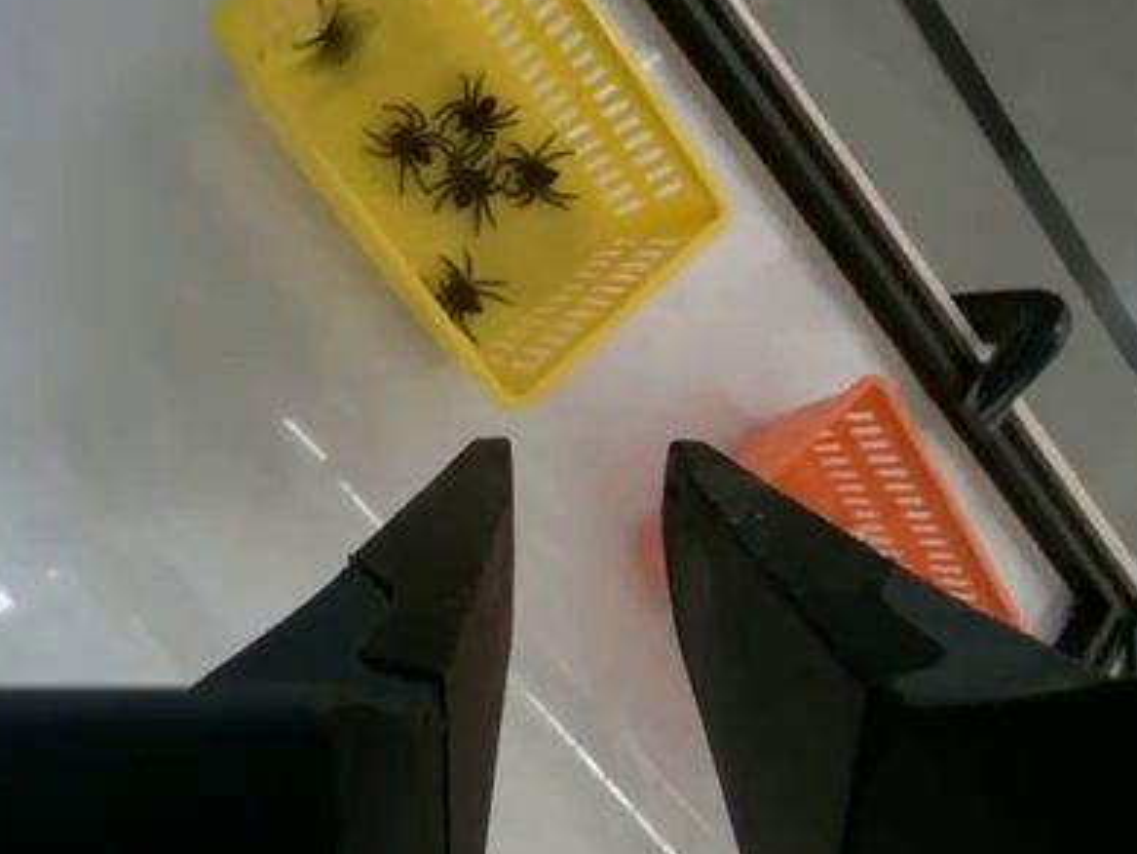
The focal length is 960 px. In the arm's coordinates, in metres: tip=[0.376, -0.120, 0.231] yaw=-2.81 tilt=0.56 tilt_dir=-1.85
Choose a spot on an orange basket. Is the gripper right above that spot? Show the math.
Orange basket: pixel (878, 486)
Going straight down, the gripper lands at: (323, 452)
Gap right in the image ≈ 0.220 m
Gap up in the image ≈ -0.015 m
Image right, in the arm's axes = (cos(yaw), sin(yaw)) = (cos(-2.81), sin(-2.81)) = (-0.946, -0.326)
Image up, in the arm's axes = (-sin(yaw), cos(yaw)) = (0.326, -0.946)
Move = gap right × image right + gap up × image up = 0.220 × (-0.946, -0.326) + (-0.015) × (0.326, -0.946) = (-0.213, -0.058) m
Goal = tip + move = (0.376, -0.120) + (-0.213, -0.058) = (0.163, -0.178) m
Distance to move = √((-0.213)² + (-0.058)²) = 0.221 m
Lined up (within 0.02 m)? 0.221 ≥ 0.02, so no
